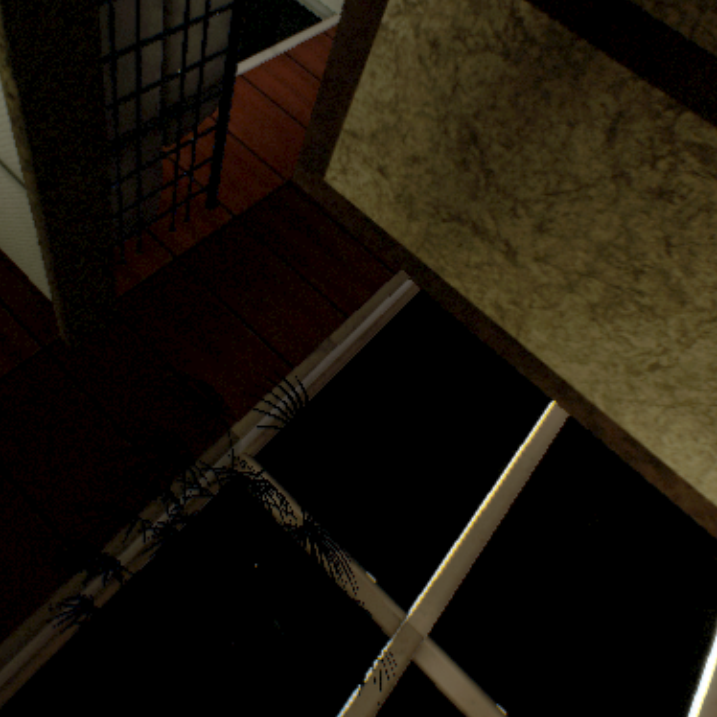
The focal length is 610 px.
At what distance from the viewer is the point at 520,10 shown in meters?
2.47

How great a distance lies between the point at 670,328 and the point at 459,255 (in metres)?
1.14

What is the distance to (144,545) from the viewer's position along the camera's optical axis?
305 centimetres

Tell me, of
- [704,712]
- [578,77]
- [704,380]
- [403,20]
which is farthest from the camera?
[704,712]

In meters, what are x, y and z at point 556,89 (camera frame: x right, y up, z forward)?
(0.86, 1.18, 2.61)

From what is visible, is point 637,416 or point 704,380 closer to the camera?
point 704,380

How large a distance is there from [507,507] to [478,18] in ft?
8.44

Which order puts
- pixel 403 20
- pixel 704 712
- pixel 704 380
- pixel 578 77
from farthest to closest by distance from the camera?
pixel 704 712, pixel 704 380, pixel 403 20, pixel 578 77

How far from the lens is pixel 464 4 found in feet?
8.49

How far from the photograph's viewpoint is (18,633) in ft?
8.53

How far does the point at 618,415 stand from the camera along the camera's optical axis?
145 inches

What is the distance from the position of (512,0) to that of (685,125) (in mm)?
857

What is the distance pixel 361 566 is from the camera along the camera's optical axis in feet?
10.9

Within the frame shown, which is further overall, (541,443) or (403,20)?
(541,443)

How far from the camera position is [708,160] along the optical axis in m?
2.46

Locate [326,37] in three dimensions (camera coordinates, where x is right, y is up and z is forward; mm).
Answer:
(-274, 2748, 4903)

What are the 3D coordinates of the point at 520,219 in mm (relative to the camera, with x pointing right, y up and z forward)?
(826, 736, 3185)

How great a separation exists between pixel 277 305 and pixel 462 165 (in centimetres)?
134

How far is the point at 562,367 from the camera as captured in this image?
3699 millimetres

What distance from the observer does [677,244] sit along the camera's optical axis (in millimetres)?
2776

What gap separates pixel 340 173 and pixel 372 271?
2.18 ft

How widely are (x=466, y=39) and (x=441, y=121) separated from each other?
0.45 meters
